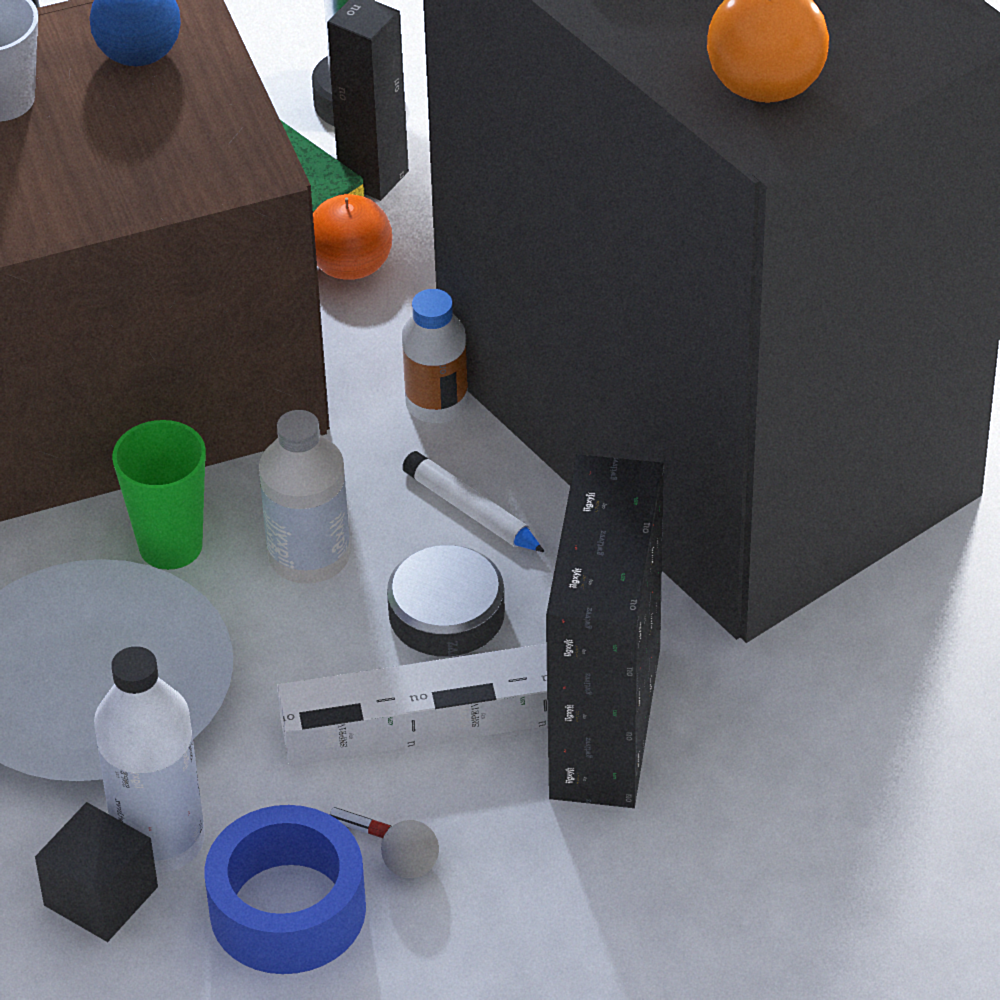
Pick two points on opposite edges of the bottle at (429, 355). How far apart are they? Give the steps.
Actual size ≈ 4.7 cm
Edge pixels: (403, 357), (465, 354)
Apparent size = √((465 − 403)² + (357 − 354)²) = 62 px
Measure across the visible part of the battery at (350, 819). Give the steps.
Actual size ≈ 4.2 cm
Edge pixels: (330, 813), (386, 831)
Apparent size = √((386 − 330)² + (831 − 813)²) = 59 px
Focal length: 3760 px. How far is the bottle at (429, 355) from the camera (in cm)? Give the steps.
Distance from the camera = focal length × actual size ÷ apparent size = 3760 × 4.7 ÷ 62 = 285.0 cm
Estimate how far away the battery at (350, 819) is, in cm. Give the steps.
Distance from the camera = focal length × actual size ÷ apparent size = 3760 × 4.2 ÷ 59 = 267.7 cm
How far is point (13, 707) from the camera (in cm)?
269.7
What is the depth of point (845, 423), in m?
2.631
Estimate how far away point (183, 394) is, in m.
2.793
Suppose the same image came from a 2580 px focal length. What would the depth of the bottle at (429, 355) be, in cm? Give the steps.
Distance from the camera = focal length × actual size ÷ apparent size = 2580 × 4.7 ÷ 62 = 195.6 cm
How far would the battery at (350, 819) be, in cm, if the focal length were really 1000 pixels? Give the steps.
Distance from the camera = focal length × actual size ÷ apparent size = 1000 × 4.2 ÷ 59 = 71.2 cm
